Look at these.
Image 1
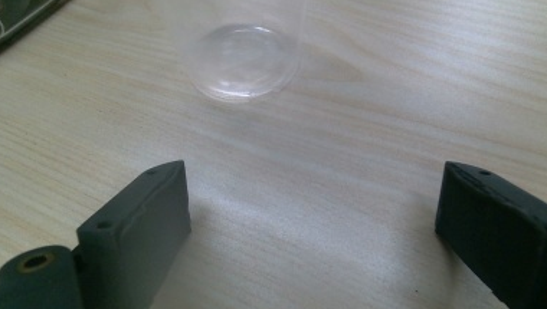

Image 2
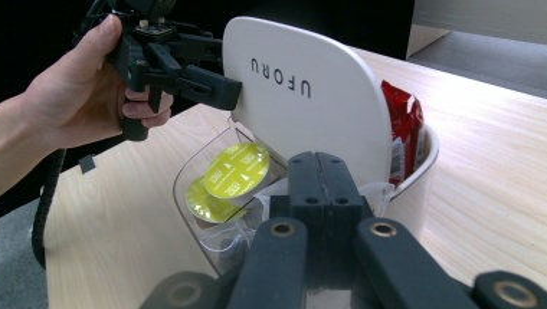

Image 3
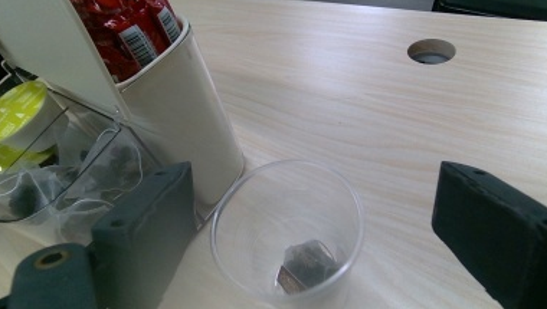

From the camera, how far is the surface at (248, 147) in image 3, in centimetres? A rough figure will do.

31 centimeters

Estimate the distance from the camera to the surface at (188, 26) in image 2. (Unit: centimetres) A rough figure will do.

31 centimeters

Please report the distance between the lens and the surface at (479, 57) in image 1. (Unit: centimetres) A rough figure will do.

14 centimeters

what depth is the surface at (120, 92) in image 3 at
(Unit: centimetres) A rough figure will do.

16 centimeters

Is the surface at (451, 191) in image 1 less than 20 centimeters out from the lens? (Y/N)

Y

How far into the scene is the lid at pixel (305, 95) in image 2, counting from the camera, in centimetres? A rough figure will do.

17 centimeters

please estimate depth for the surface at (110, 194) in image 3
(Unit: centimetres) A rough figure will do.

19 centimeters

